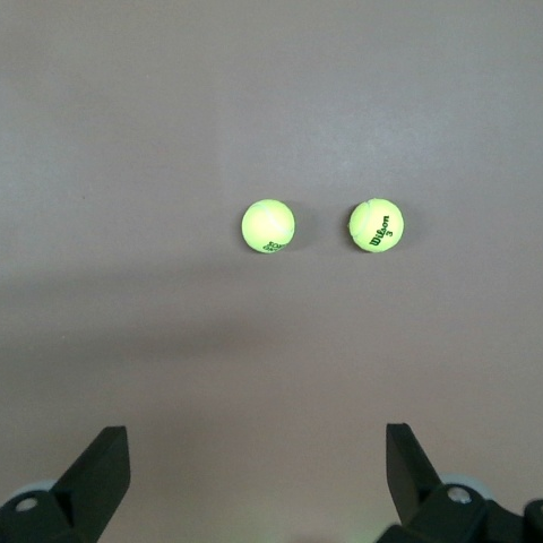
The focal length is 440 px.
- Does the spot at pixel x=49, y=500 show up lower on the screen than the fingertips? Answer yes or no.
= Yes.
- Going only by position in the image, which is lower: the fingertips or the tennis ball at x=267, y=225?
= The fingertips.
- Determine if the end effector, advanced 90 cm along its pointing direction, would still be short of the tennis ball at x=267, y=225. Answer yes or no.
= No.
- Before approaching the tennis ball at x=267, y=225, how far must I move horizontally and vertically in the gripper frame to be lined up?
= Left: 0.9 cm; up: 7.4 cm.
